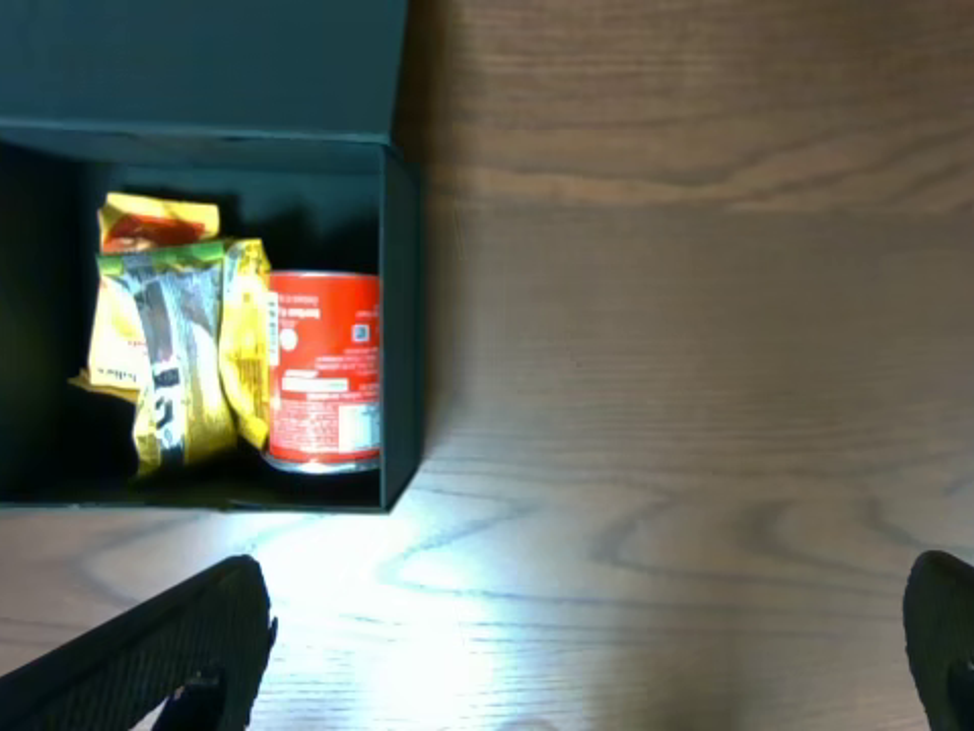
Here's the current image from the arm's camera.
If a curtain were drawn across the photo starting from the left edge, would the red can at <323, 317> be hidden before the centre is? yes
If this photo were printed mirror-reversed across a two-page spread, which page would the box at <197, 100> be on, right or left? right
